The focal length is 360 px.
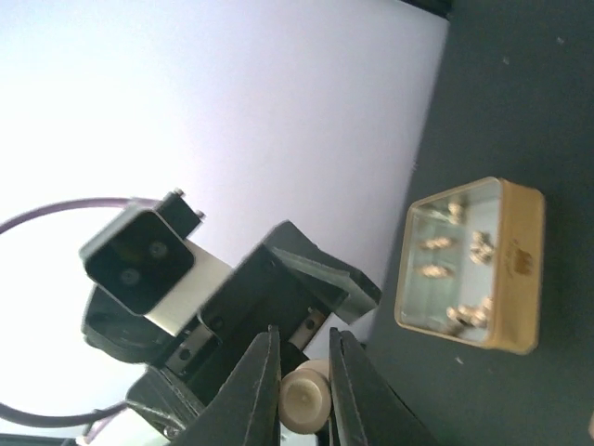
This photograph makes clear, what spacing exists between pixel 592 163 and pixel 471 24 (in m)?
0.380

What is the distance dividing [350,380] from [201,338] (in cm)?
14.0

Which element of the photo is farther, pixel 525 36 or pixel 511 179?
pixel 525 36

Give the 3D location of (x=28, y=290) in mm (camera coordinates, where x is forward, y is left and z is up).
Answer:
(659, 486, -121)

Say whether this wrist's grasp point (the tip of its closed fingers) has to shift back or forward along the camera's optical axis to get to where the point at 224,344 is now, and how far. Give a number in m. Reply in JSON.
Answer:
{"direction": "forward", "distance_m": 0.091}

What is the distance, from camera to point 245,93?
0.701 metres

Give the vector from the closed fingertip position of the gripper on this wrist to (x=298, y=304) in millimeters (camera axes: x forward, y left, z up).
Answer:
(113, 0, -13)

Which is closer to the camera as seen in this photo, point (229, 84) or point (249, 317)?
point (249, 317)

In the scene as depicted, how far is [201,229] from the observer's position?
28.05 inches

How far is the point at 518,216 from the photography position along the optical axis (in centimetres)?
37.9

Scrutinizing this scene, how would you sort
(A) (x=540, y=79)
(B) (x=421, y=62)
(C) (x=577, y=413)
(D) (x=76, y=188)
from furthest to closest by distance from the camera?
(B) (x=421, y=62), (D) (x=76, y=188), (A) (x=540, y=79), (C) (x=577, y=413)

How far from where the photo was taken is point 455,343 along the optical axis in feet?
1.561

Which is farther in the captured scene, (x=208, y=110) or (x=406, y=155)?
(x=406, y=155)

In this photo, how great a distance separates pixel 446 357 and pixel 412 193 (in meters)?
0.302

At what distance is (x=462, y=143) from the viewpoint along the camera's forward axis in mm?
557

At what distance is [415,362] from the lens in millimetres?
549

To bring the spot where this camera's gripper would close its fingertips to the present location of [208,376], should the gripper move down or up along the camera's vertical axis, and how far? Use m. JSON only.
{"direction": "down", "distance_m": 0.043}

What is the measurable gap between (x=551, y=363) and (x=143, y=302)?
372 millimetres

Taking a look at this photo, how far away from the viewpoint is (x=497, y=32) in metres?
0.536

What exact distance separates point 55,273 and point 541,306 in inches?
29.64

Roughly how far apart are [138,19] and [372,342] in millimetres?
739

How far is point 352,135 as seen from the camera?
2.456ft

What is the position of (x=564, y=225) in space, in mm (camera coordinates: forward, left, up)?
(362, -274, -1)

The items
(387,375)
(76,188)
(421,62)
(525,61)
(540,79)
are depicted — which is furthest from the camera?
(421,62)

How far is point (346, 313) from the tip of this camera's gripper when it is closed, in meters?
0.080

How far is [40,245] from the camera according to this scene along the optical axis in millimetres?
653

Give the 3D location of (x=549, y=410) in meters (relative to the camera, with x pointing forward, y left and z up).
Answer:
(0.334, -0.239, -0.173)
